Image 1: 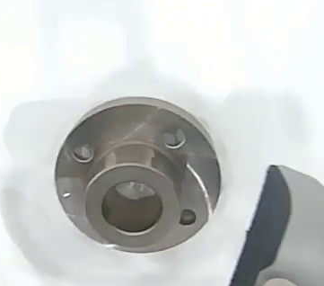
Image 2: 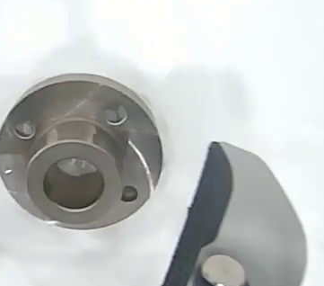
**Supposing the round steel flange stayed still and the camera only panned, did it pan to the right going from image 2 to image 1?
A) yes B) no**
B) no

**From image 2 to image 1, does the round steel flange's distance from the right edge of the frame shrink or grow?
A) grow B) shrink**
B) shrink

